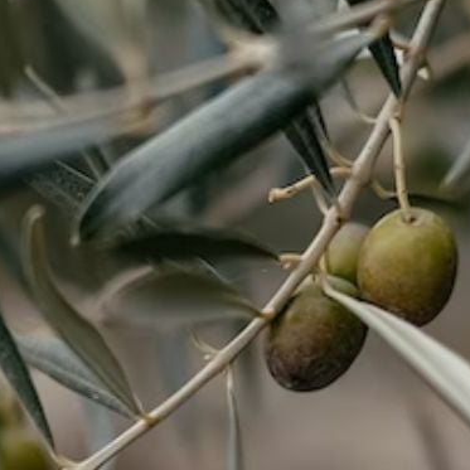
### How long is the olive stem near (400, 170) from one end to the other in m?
0.02 meters

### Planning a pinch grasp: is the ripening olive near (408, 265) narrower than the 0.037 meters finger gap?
yes

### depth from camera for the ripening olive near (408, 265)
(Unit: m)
0.44 meters

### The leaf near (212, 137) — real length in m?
0.05 meters

